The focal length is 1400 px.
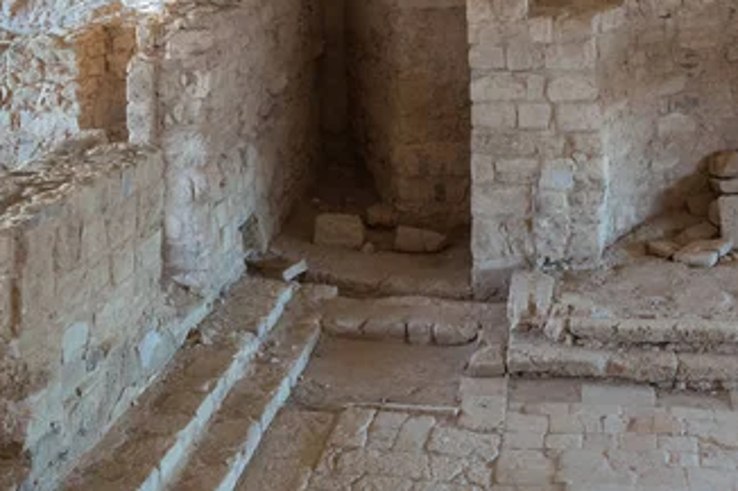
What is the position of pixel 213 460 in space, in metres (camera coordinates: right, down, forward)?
(-0.70, 0.97, 6.45)

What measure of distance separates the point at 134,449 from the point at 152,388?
2.11 feet

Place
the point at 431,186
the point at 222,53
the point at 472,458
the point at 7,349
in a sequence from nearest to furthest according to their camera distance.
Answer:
1. the point at 7,349
2. the point at 472,458
3. the point at 222,53
4. the point at 431,186

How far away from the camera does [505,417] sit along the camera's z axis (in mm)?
7063

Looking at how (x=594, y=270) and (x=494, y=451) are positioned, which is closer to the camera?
(x=494, y=451)

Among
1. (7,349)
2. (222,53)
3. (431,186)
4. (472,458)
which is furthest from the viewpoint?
(431,186)

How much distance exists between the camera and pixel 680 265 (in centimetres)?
830

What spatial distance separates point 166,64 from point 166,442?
2.21m

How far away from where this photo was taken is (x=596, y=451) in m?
6.68

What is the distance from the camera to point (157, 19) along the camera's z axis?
324 inches

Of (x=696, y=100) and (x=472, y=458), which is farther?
(x=696, y=100)

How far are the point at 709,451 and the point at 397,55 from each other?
12.7ft

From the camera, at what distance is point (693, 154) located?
912 centimetres

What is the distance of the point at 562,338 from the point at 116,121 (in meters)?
5.01

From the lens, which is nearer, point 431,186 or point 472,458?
point 472,458

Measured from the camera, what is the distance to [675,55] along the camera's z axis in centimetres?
899

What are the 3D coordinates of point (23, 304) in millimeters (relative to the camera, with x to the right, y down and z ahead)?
(-1339, 226, 5540)

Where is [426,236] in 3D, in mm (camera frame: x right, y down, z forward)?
(378, -60, 9119)

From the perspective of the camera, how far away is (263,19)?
8.71 meters

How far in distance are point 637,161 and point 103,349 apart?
3.91 m

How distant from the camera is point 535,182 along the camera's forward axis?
8181 millimetres

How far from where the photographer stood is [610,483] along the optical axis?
6371mm

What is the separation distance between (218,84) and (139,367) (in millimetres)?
1831
